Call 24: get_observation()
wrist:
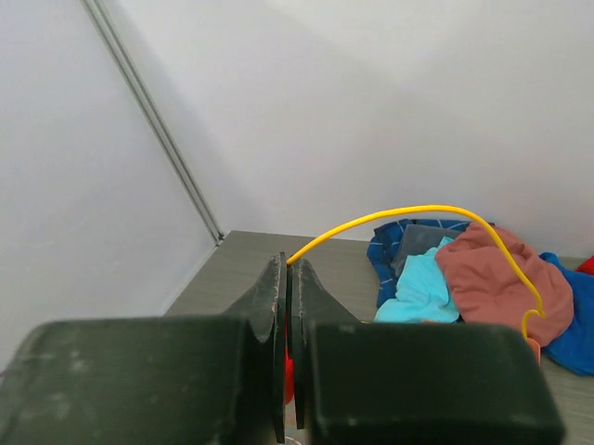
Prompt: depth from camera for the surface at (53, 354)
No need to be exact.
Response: 0.03 m

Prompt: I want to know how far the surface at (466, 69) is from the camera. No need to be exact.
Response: 0.58 m

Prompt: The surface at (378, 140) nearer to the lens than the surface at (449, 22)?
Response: no

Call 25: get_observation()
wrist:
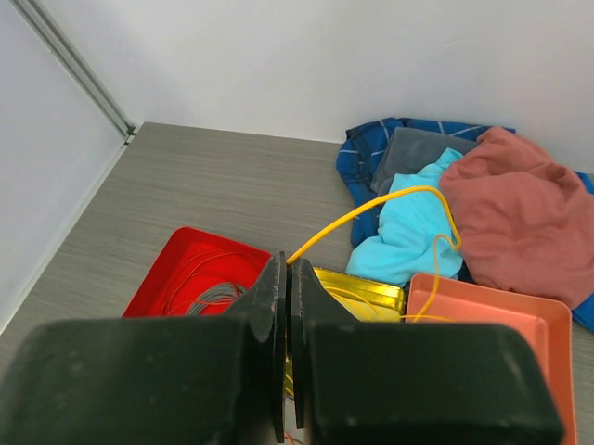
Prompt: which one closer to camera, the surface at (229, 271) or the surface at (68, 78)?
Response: the surface at (229, 271)

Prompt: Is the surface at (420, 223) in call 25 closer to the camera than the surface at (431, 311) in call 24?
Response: yes

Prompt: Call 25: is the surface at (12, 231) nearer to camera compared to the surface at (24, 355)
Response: no

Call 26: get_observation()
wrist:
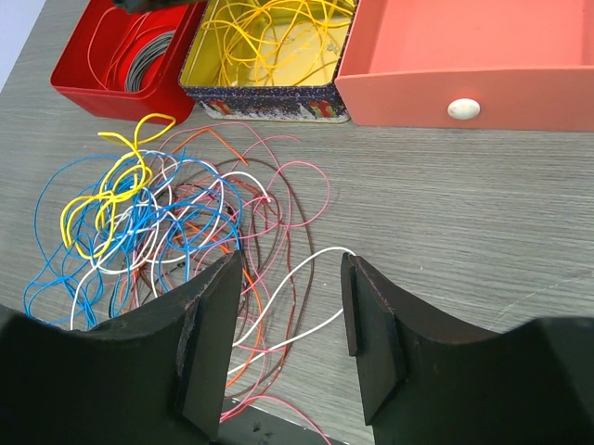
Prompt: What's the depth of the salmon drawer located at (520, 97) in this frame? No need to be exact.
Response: 0.24 m

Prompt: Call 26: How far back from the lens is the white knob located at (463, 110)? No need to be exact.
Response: 0.26 m

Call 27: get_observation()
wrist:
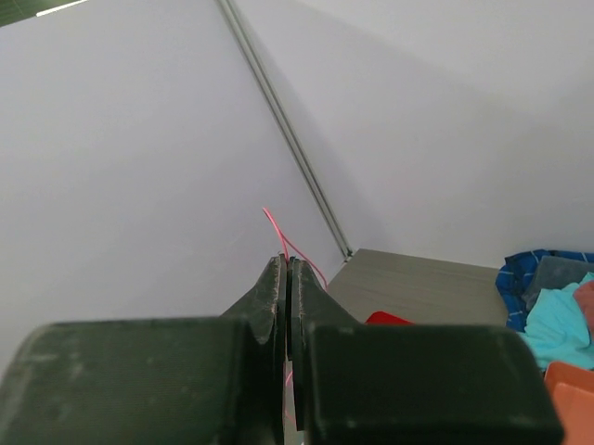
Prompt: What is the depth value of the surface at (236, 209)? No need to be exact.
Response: 0.99 m

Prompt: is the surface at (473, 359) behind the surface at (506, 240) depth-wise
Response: no

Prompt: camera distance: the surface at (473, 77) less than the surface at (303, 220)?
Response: yes

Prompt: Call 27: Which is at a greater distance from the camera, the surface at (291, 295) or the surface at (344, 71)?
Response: the surface at (344, 71)

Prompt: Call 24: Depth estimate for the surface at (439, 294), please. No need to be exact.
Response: 0.66 m

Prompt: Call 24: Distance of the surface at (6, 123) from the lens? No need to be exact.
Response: 0.67 m

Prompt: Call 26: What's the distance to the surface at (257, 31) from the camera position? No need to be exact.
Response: 0.41 m

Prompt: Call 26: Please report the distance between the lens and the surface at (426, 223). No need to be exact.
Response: 0.28 m

